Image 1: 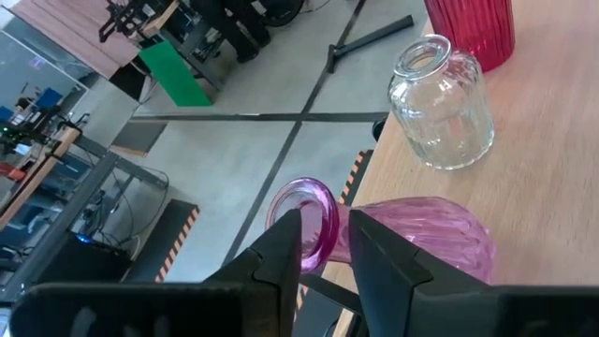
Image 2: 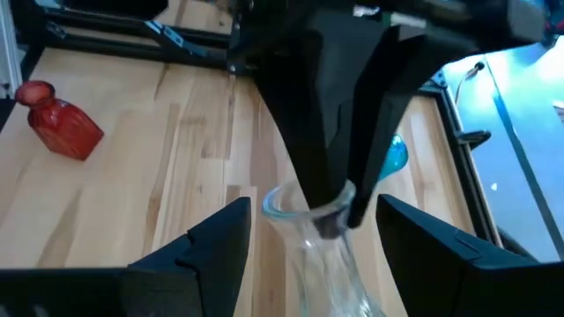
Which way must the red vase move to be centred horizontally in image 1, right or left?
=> left
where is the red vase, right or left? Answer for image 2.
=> left
